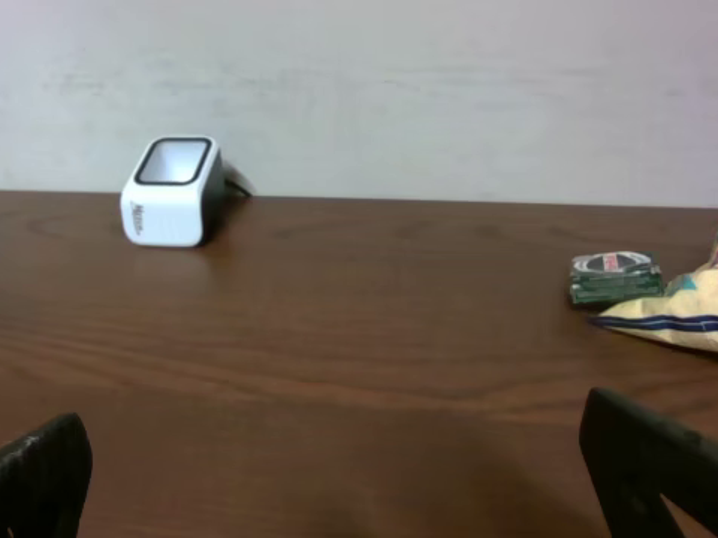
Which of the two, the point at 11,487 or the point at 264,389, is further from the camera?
the point at 264,389

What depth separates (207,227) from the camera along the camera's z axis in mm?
505

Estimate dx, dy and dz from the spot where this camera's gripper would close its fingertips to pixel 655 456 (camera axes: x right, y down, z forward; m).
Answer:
(0.053, -0.006, -0.018)

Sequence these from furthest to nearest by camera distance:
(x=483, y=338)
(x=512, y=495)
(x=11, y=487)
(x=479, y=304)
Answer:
1. (x=479, y=304)
2. (x=483, y=338)
3. (x=512, y=495)
4. (x=11, y=487)

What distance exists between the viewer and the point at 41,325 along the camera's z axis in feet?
1.270

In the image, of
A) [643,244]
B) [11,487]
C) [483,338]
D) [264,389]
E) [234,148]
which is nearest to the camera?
[11,487]

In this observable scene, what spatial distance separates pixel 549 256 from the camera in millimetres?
493

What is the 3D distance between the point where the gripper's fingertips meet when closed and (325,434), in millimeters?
217

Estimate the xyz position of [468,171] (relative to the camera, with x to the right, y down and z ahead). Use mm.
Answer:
(129, -116, 586)

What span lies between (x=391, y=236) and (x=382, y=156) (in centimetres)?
11.7

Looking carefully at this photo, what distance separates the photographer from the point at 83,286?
0.437 metres

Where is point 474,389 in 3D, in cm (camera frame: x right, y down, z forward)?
(7.8, 8.2, 33.6)

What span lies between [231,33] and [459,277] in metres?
0.365

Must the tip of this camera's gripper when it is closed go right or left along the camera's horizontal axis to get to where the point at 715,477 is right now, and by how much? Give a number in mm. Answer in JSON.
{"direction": "right", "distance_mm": 55}

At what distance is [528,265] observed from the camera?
47.9 cm

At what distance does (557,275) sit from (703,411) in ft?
0.542

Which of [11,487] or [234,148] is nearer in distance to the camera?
[11,487]

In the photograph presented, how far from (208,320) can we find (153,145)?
24.9 centimetres

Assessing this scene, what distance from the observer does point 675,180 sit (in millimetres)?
574

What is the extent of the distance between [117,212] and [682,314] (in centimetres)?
57.9

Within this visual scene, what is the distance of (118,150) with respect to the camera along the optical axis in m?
0.607

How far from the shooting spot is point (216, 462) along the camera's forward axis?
279mm

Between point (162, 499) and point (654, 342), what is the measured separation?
1.174ft

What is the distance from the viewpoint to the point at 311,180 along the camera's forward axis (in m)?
0.606

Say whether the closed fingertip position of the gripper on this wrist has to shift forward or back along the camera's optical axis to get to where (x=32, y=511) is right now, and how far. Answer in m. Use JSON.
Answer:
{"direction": "back", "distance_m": 0.025}

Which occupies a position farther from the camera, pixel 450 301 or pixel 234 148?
pixel 234 148

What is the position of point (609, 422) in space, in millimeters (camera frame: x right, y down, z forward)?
(43, 26, 87)
